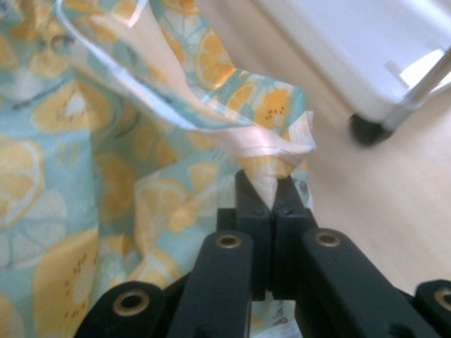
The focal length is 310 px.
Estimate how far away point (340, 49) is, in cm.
27.2
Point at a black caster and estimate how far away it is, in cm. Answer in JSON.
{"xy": [368, 131], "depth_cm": 29.2}
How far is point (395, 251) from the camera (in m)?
0.272
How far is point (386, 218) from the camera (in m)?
0.284
